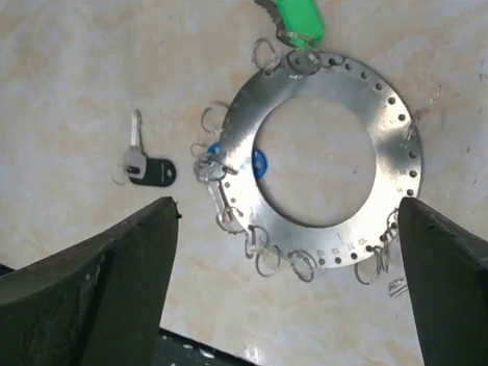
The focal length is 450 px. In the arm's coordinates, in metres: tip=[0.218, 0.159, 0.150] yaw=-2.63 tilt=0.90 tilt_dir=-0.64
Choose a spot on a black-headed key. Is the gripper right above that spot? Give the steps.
Black-headed key: pixel (148, 171)
Where the gripper would land: (394, 164)
Offset right in the picture ≈ -0.195 m
Offset up in the picture ≈ -0.016 m
Picture right, in the arm's axes = (cos(yaw), sin(yaw)) = (cos(-2.63), sin(-2.63)) = (-0.872, -0.490)
Picture up, in the arm's axes = (-sin(yaw), cos(yaw)) = (0.490, -0.872)
Move = offset right · picture right + offset up · picture up = -0.195 · (-0.872, -0.490) + (-0.016) · (0.490, -0.872) = (0.162, 0.110) m
Target = tip + move = (0.218, 0.159) + (0.162, 0.110) = (0.380, 0.269) m
Length of the move = √(0.162² + 0.110²) = 0.196 m
Lined up (within 0.02 m)? 0.196 ≥ 0.02, so no
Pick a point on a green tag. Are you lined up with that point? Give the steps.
Green tag: pixel (301, 16)
Where the gripper would land: (394, 164)
Offset right in the picture ≈ -0.059 m
Offset up in the picture ≈ 0.091 m
Picture right, in the arm's axes = (cos(yaw), sin(yaw)) = (cos(-2.63), sin(-2.63)) = (-0.872, -0.490)
Picture up, in the arm's axes = (-sin(yaw), cos(yaw)) = (0.490, -0.872)
Move = offset right · picture right + offset up · picture up = -0.059 · (-0.872, -0.490) + 0.091 · (0.490, -0.872) = (0.096, -0.050) m
Target = tip + move = (0.218, 0.159) + (0.096, -0.050) = (0.314, 0.109) m
Length of the move = √(0.096² + (-0.050)²) = 0.108 m
Lined up (within 0.02 m)? 0.108 ≥ 0.02, so no
